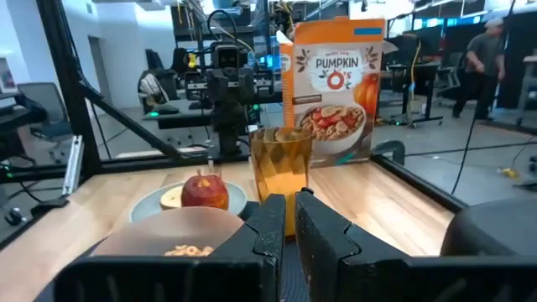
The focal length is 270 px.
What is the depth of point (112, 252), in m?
0.306
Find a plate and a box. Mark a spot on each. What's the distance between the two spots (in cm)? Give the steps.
Plate: pixel (146, 208), depth ≈ 46.3 cm
Box: pixel (331, 59), depth ≈ 59.2 cm
Offset in the image plane ≈ 45.8 cm
Depth offset = 59.2 - 46.3 = 12.9 cm
Total distance = sqrt(offset in the image plane^2 + depth offset^2) = sqrt(45.8^2 + 12.9^2) = 47.6 cm
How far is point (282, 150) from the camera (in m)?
0.344
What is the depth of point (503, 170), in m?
2.660
